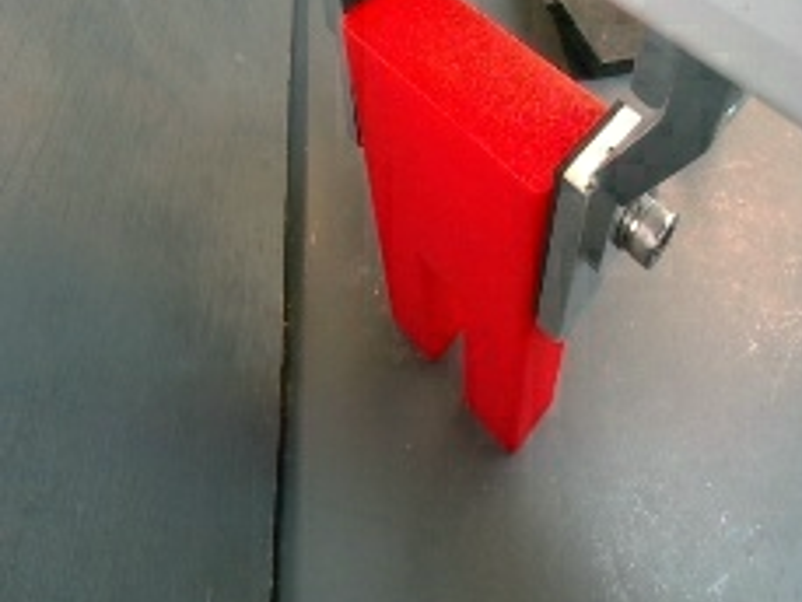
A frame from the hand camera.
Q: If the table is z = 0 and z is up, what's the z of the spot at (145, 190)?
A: 4.7 cm
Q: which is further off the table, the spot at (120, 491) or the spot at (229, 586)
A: the spot at (120, 491)
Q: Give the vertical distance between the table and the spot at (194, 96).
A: 3.9 cm
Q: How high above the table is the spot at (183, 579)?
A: 2.9 cm
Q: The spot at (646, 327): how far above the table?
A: 0.0 cm
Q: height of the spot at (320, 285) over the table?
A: 0.0 cm
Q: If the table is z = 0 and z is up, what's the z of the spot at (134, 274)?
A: 4.7 cm
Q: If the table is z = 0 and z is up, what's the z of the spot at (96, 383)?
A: 5.0 cm
